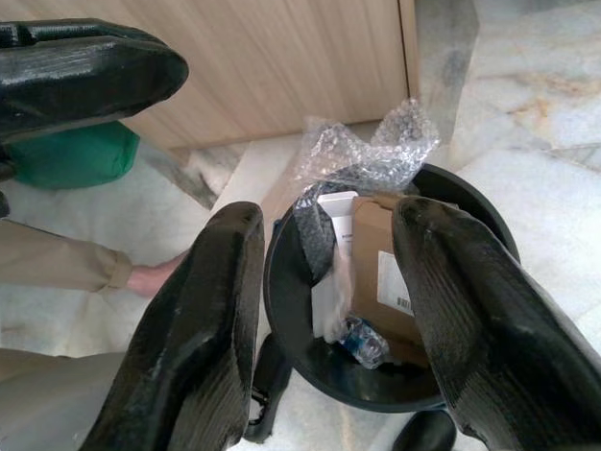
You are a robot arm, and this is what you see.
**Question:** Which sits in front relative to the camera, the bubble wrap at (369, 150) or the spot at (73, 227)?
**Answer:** The bubble wrap at (369, 150).

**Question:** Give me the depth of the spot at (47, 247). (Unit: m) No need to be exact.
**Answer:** 0.65 m.

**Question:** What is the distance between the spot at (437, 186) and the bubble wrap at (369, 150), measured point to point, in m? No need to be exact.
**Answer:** 0.09 m.

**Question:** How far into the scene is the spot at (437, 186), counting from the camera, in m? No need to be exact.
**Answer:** 0.44 m.

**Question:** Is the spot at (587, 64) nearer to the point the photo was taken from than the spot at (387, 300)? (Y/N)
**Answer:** N.

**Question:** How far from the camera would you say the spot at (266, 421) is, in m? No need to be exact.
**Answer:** 0.60 m.

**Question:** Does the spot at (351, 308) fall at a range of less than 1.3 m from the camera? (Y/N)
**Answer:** Y.

